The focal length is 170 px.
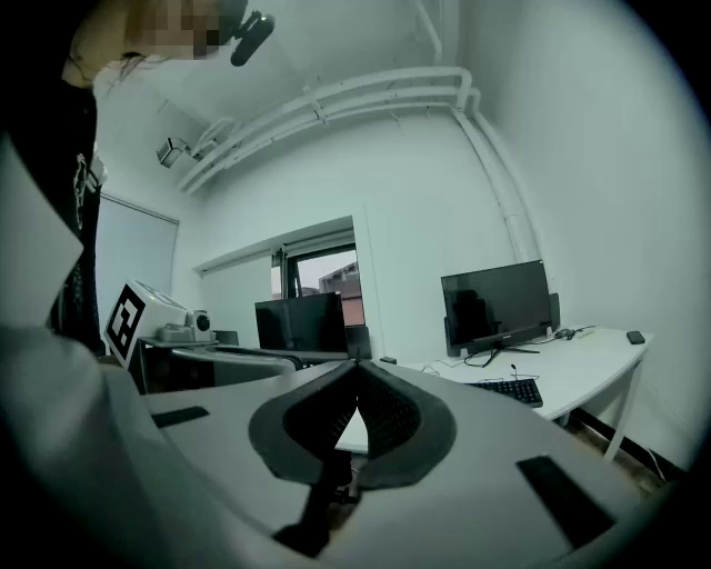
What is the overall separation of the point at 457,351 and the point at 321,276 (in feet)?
4.007

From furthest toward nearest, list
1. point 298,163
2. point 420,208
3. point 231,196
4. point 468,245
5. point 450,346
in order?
point 231,196 > point 298,163 > point 420,208 > point 468,245 > point 450,346

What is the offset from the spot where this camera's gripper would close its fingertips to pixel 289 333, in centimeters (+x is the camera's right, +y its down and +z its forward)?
(-39.8, 28.2, 84.4)

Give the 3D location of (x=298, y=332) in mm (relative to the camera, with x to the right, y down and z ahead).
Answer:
(-340, 318, 931)

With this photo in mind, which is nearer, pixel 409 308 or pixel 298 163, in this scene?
pixel 409 308

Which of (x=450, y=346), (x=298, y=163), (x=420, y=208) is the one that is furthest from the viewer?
(x=298, y=163)

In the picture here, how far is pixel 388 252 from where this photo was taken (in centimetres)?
112.7

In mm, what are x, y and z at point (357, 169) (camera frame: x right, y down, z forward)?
(4, -914, 1275)

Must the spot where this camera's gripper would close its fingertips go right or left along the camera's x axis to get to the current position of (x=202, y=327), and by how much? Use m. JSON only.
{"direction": "left", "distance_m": 0.156}

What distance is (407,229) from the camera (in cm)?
111.7

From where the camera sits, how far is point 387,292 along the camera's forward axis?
1.095 meters

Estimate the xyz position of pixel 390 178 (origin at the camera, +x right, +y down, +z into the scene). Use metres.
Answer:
(0.264, -0.781, 1.194)

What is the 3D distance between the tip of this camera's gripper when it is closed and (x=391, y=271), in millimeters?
1032

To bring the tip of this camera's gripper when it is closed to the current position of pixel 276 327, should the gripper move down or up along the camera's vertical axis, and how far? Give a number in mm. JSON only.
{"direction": "down", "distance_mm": 255}

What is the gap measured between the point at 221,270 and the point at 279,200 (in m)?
1.180

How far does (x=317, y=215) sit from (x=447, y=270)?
41.61 inches

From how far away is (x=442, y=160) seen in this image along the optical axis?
3.652 feet

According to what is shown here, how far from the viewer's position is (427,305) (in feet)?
3.357

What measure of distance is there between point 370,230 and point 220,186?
7.718ft

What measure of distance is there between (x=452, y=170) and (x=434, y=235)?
1.945 ft

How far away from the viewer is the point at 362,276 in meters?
1.132

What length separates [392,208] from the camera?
116.0cm

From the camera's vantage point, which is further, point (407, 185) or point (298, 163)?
point (298, 163)

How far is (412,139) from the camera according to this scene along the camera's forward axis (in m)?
1.196

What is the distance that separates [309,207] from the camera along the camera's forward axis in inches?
52.55

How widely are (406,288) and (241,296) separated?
1658mm
